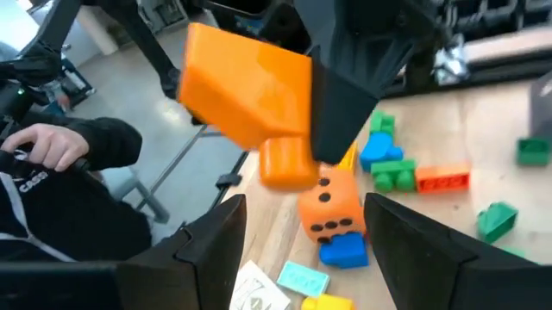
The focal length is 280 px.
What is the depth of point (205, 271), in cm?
6.4
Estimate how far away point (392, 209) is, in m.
0.087
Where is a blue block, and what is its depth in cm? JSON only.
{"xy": [343, 253], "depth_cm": 35.0}
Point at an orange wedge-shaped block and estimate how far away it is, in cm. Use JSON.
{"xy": [246, 77], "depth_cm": 10.0}
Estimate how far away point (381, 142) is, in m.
0.466
